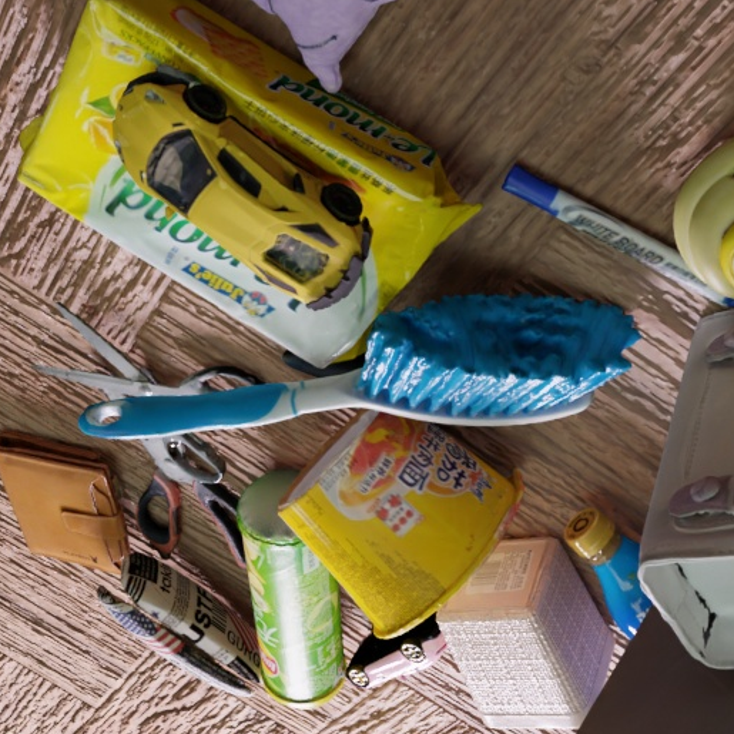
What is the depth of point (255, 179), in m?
0.665
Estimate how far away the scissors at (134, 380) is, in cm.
92.5
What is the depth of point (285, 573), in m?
0.966
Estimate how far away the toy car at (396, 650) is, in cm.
102.0
